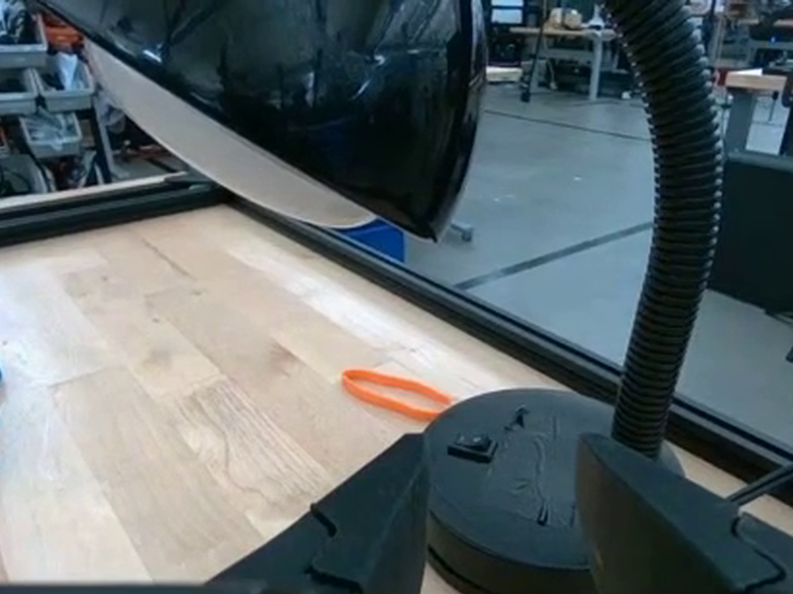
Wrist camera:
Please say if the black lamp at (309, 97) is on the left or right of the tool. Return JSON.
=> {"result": "left"}
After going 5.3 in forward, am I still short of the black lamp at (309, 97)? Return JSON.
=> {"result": false}
